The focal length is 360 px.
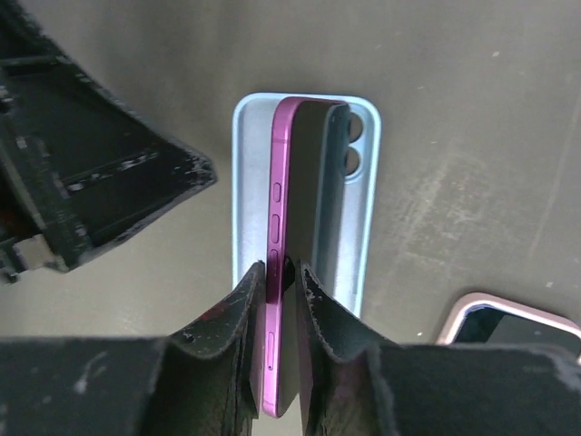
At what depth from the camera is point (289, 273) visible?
14.5 cm

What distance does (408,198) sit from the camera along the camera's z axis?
197mm

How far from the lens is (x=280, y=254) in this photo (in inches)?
5.45

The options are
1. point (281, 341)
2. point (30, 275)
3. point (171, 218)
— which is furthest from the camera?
point (30, 275)

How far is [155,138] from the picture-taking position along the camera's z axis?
148mm

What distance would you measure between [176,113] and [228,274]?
0.328ft

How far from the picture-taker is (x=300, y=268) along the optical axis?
0.131m

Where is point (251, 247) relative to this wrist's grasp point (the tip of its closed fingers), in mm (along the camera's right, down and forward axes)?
(-20, -4, 64)

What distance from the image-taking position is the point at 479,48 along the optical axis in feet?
0.563

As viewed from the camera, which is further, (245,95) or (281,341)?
(245,95)

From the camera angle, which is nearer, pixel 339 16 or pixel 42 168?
pixel 42 168

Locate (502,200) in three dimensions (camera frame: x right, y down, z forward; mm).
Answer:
(116, -11, 192)

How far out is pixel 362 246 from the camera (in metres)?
0.205

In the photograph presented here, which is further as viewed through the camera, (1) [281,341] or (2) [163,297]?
(2) [163,297]

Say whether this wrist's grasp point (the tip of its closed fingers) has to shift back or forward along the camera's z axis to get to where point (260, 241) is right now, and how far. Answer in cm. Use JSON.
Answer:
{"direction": "forward", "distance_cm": 6.2}

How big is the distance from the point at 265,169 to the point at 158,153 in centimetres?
6.4

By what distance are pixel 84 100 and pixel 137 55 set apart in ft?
0.269

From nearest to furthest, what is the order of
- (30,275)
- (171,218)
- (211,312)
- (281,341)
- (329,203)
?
1. (211,312)
2. (281,341)
3. (329,203)
4. (171,218)
5. (30,275)

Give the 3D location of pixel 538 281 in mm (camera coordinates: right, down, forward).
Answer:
(144, 35, 203)

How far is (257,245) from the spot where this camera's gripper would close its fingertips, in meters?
0.065

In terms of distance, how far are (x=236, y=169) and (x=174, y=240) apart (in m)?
0.063

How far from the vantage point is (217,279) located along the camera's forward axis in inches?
8.88

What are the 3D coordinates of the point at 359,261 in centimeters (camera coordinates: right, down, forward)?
(4.0, 2.3, 20.8)

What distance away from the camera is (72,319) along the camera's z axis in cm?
24.8

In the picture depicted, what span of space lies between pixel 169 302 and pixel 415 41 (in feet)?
0.688

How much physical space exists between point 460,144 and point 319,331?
14.9 cm

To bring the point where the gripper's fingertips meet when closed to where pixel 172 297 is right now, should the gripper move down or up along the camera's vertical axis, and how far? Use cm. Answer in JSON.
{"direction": "down", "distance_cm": 3.0}
